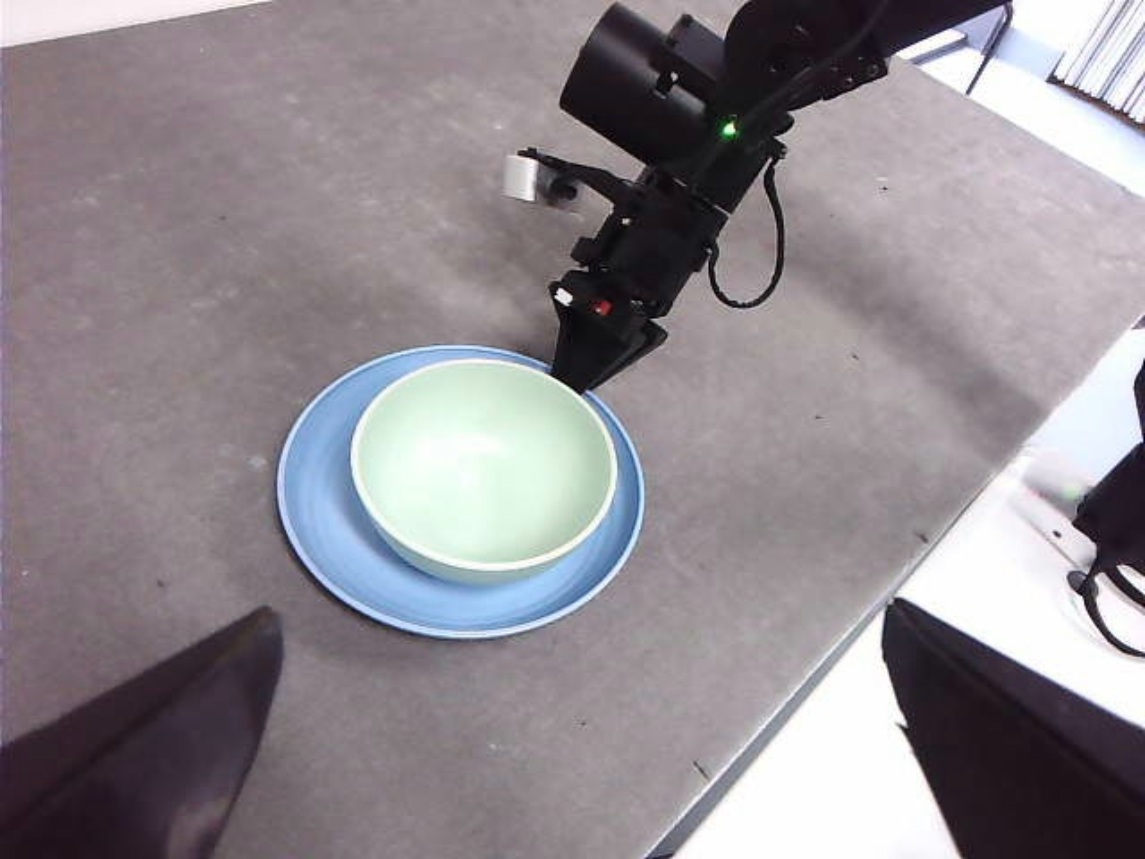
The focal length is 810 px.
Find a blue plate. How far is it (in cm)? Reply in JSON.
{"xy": [335, 541], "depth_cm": 42.8}
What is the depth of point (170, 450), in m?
0.453
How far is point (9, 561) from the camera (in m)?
0.396
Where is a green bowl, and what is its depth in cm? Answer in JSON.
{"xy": [483, 464], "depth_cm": 47.8}
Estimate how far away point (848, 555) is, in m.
0.491
